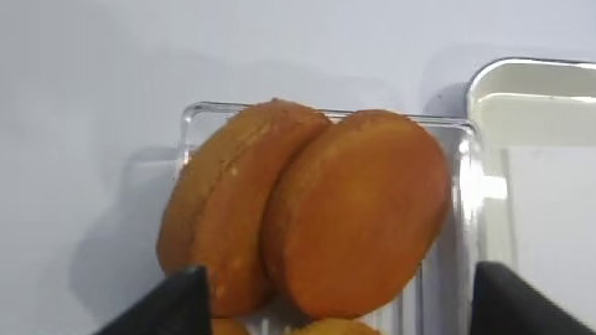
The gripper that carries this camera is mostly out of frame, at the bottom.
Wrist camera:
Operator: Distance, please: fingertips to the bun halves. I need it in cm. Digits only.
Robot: 13.3
